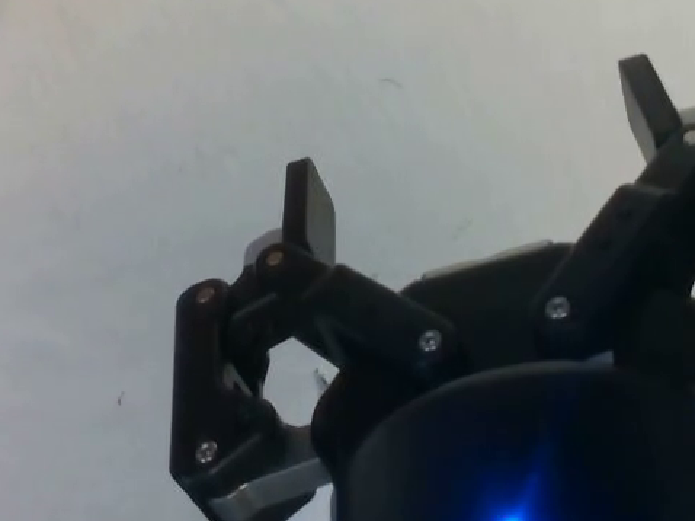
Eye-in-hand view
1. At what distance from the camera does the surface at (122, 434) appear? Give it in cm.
73.6 centimetres.
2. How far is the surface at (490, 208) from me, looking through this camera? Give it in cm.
62.8 centimetres.
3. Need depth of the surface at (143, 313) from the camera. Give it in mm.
656 millimetres.
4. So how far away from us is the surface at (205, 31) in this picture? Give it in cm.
52.5 centimetres.
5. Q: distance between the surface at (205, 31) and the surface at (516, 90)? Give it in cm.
20.1 centimetres.
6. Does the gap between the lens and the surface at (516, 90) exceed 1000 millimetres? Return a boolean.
False
